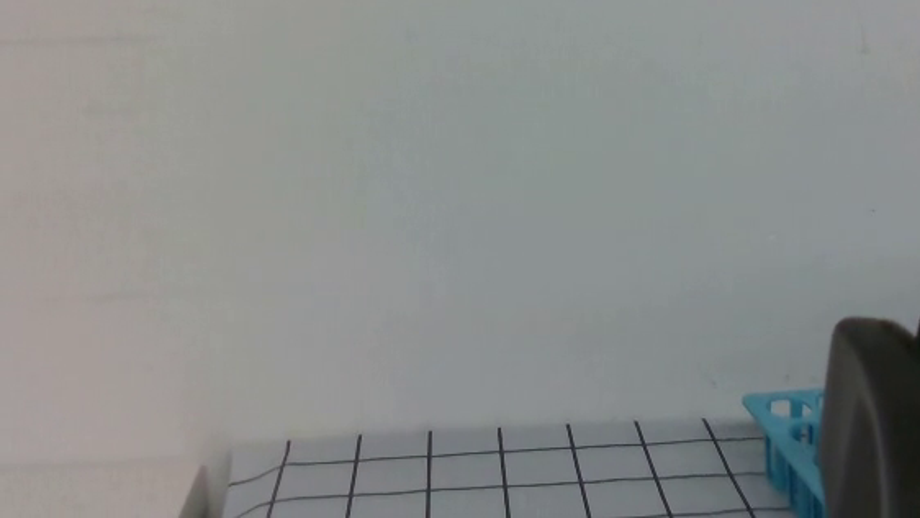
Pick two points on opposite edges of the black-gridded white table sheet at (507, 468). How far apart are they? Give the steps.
Physical size ≈ 33.5 cm
Endpoints: (231, 468), (763, 468)
Apparent size = 763 - 231 = 532 px
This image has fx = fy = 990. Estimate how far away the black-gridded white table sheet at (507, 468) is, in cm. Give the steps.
Distance from the camera = focal length * physical size / apparent size = 990 * 33.5 / 532 = 62.3 cm
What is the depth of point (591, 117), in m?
0.63
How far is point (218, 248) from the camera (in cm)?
62.6
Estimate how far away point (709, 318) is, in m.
0.67
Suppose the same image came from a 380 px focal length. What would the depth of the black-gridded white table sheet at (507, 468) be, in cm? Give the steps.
Distance from the camera = focal length * physical size / apparent size = 380 * 33.5 / 532 = 23.9 cm
